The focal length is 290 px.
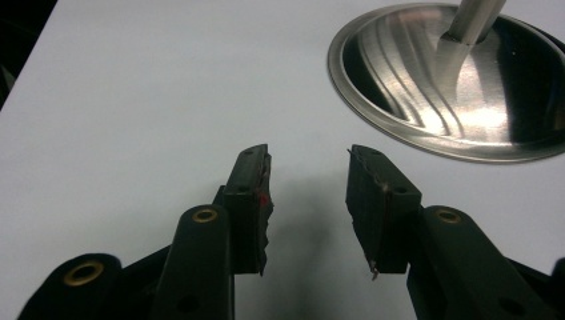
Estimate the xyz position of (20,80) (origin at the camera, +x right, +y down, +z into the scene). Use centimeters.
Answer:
(-17.3, -5.3, 18.9)

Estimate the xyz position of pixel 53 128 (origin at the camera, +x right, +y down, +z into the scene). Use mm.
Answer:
(-128, -18, 161)

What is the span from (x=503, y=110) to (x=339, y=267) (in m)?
0.119

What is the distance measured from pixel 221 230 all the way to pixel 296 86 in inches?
4.99

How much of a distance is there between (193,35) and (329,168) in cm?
14.9

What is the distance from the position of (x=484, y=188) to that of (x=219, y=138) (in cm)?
12.6

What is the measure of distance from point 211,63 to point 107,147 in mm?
82

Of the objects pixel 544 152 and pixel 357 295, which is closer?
pixel 357 295

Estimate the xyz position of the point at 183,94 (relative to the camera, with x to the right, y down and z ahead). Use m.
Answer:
(-0.059, -0.040, 0.172)

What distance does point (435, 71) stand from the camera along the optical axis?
0.539 ft

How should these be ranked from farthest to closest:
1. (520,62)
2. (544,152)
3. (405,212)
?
1. (520,62)
2. (544,152)
3. (405,212)

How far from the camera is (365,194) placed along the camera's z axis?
81 millimetres

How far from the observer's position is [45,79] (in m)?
0.188

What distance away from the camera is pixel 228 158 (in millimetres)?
143

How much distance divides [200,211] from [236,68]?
0.137 meters

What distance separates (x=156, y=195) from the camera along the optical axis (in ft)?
0.433

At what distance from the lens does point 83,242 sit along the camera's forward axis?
12.0 centimetres

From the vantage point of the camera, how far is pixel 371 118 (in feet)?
0.487

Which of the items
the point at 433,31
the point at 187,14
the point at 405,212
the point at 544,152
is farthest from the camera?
the point at 187,14

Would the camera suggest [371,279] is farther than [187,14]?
No

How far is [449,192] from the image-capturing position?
125 millimetres

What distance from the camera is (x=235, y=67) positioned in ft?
0.607
